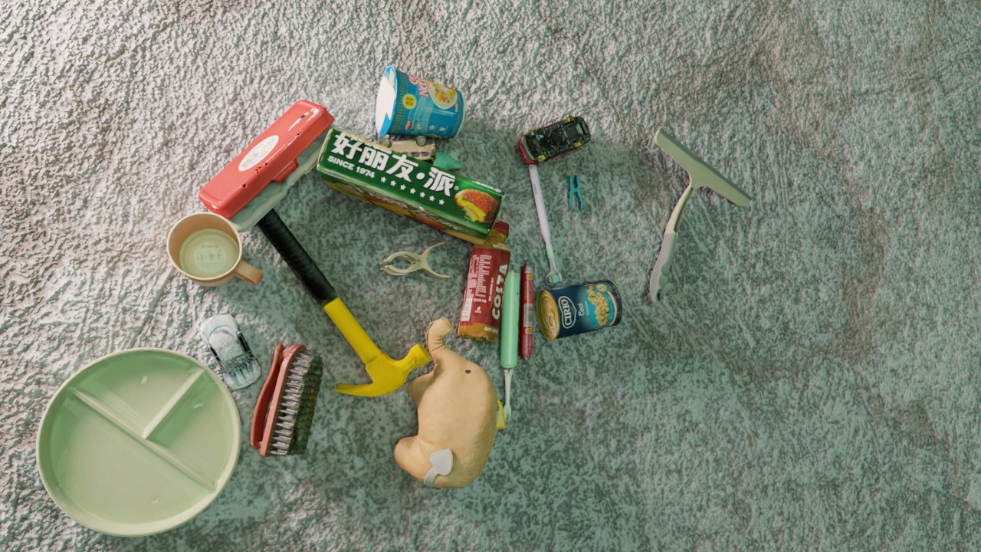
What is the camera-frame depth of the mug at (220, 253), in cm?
88.7
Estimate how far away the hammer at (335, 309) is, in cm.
94.6
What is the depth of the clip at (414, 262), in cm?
100.3
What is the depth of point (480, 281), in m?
0.990
